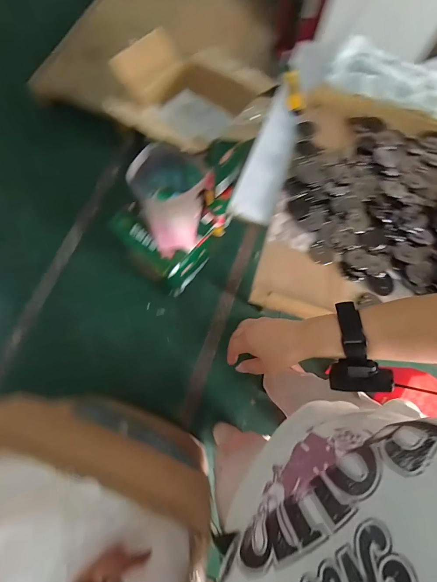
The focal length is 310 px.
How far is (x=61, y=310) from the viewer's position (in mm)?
1268

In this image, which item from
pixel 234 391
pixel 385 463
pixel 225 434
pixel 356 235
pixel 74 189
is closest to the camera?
pixel 385 463

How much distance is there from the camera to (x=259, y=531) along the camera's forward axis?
0.723 ft

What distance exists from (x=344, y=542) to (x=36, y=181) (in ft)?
7.106

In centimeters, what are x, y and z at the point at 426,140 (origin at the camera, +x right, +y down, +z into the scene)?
(52.5, -37.9, 77.7)

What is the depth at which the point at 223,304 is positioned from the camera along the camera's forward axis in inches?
53.73

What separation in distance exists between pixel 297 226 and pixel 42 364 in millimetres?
1091

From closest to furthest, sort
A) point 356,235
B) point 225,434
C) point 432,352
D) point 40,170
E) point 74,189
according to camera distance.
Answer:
point 432,352
point 356,235
point 225,434
point 40,170
point 74,189

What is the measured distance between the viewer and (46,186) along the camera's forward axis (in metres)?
1.899

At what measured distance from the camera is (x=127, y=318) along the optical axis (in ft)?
4.200

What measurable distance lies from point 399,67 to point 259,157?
40.9cm

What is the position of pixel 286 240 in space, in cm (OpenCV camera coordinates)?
(15.1, -11.3, 68.4)

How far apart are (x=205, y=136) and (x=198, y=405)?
1.106m

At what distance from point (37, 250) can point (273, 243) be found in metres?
1.553

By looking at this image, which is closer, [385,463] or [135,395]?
[385,463]

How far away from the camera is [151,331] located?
1283 millimetres

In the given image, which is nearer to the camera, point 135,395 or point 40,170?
point 135,395

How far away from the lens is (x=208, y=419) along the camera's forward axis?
3.981 ft

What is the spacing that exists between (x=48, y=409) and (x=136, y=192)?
692 millimetres

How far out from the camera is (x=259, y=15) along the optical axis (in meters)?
1.913

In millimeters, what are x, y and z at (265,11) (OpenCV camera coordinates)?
(286, -1716, 1890)

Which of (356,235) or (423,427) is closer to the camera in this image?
(423,427)

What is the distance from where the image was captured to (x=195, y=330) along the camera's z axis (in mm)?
1332
